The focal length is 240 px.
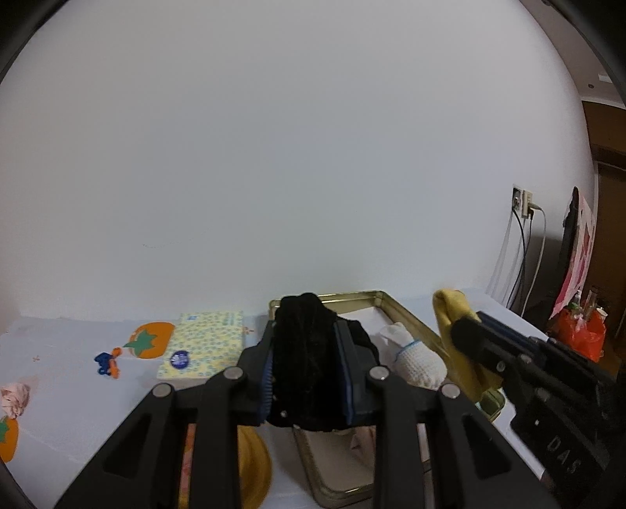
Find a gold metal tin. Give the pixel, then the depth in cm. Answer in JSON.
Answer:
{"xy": [407, 313], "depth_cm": 34.0}

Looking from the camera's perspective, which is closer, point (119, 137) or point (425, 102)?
point (119, 137)

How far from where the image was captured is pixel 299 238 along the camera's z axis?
1.206 ft

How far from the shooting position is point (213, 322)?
0.890 feet

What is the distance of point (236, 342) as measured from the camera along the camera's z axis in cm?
24.2

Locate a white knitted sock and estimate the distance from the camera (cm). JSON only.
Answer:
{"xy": [414, 360], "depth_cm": 24.0}

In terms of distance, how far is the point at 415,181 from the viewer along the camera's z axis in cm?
37.8

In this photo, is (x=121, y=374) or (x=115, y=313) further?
(x=115, y=313)

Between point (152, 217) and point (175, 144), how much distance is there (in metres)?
0.111

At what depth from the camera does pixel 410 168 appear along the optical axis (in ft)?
1.203

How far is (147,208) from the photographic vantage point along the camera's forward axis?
0.945 feet

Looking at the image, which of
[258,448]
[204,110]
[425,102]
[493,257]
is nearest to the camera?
[258,448]

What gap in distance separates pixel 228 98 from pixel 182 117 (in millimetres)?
69

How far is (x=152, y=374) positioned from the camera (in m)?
0.233

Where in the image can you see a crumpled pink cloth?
(15, 397)

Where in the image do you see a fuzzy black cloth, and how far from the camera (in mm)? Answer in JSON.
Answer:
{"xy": [308, 360], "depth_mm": 86}

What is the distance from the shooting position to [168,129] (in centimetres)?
25.5

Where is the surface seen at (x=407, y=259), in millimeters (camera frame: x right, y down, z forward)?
(193, -12, 437)

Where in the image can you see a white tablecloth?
(78, 384)

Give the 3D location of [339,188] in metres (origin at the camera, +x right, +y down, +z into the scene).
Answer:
(0.048, -0.117, 0.353)

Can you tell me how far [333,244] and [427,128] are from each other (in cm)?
27.9

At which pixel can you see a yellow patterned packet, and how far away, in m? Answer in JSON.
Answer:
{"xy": [207, 345], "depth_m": 0.229}

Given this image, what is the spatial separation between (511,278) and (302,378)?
0.863m
